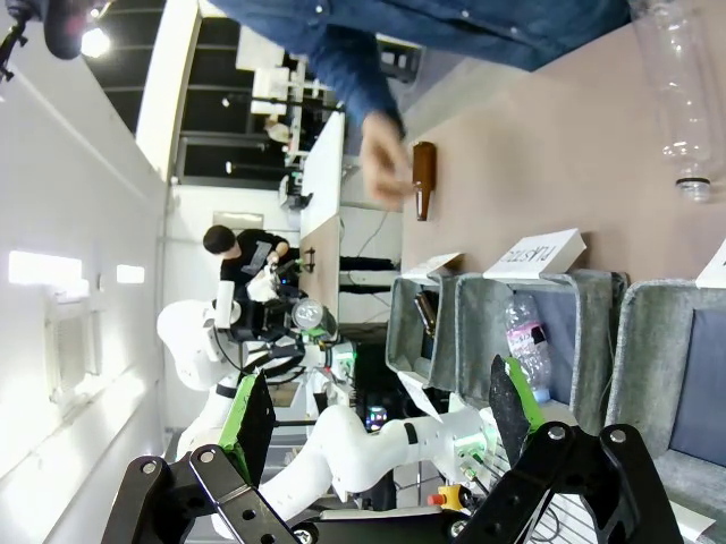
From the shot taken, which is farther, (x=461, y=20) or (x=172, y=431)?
(x=172, y=431)

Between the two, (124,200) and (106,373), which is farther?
(124,200)

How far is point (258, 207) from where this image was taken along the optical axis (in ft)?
19.670

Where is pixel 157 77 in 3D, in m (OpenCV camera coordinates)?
(-3.075, -3.015, 5.129)

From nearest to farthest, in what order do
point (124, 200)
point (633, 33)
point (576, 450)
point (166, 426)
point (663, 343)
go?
point (576, 450) → point (663, 343) → point (633, 33) → point (124, 200) → point (166, 426)

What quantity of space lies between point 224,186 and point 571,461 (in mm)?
6303

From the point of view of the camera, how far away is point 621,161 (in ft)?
1.481

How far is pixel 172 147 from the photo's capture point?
17.692 feet

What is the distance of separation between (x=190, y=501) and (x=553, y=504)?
84.0cm

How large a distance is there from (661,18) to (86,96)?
10.867 ft

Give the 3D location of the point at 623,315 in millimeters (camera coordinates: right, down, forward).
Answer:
(254, 35, 348)

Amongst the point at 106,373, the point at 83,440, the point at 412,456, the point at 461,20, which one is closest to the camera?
the point at 461,20

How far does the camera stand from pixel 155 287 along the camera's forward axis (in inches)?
195.96

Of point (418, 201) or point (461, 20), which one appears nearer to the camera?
point (461, 20)

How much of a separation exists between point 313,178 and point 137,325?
2.884 m

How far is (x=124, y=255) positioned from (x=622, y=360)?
4.244 m

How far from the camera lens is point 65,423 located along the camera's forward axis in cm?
212.4

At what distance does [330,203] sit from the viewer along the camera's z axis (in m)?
2.130

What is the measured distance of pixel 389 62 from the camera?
11.164 feet

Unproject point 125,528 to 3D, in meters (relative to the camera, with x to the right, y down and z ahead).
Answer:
(-0.055, 0.058, 0.072)

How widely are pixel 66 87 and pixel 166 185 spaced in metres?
3.460

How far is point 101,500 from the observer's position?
2.448m

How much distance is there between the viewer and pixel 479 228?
0.794 meters
